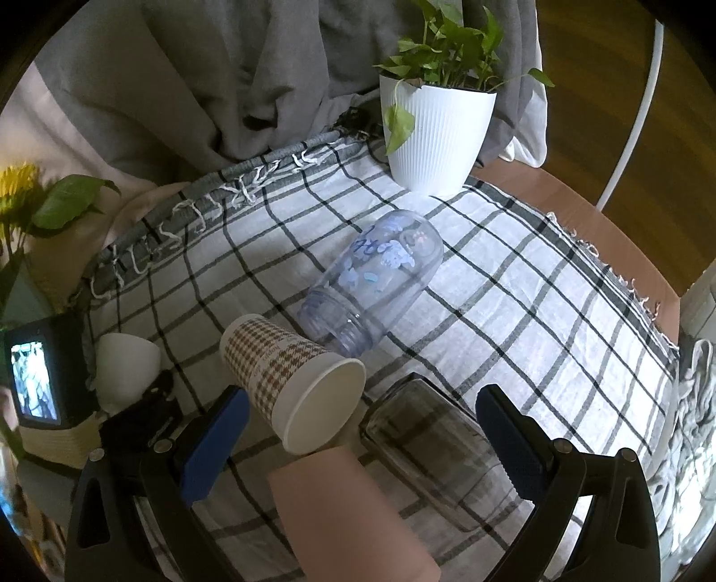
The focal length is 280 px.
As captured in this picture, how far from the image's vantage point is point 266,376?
0.15 meters

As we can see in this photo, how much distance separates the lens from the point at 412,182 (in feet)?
1.07

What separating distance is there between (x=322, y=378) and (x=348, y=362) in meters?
0.02

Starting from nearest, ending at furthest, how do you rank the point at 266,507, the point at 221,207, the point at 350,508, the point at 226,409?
the point at 226,409 → the point at 350,508 → the point at 266,507 → the point at 221,207

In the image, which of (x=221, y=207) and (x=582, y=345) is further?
(x=221, y=207)

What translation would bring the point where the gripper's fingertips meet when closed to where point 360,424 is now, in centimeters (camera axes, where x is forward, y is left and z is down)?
(1.5, 0.2, 2.9)

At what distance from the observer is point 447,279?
261 millimetres

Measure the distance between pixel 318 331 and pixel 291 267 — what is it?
0.12 meters

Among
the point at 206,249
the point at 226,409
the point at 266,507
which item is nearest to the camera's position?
the point at 226,409

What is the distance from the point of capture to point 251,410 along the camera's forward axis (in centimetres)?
19.7

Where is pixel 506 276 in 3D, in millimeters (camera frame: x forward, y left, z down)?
(262, -153, -33)

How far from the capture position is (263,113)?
0.28 m

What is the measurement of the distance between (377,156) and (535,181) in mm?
283

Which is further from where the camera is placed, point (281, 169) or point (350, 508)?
point (281, 169)

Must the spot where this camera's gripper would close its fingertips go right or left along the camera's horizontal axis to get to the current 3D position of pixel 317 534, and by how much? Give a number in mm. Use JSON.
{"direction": "left", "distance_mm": 24}

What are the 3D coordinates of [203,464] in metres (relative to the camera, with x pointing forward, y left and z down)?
(0.066, 0.050, 0.050)

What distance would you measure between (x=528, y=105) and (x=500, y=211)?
0.860 feet

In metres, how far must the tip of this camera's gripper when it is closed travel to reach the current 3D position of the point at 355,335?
0.06

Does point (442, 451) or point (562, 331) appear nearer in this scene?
point (442, 451)

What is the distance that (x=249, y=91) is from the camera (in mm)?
239

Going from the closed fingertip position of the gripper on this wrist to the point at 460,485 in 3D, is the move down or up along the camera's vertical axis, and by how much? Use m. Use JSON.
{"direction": "down", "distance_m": 0.058}

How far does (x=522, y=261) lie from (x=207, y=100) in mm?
414

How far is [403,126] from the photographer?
219 millimetres

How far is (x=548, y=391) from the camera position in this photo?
196 millimetres

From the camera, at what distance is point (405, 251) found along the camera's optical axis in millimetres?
195

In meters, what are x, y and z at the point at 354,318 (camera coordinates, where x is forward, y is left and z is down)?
(0.180, 0.005, 0.007)

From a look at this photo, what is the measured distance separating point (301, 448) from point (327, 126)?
1.358 feet
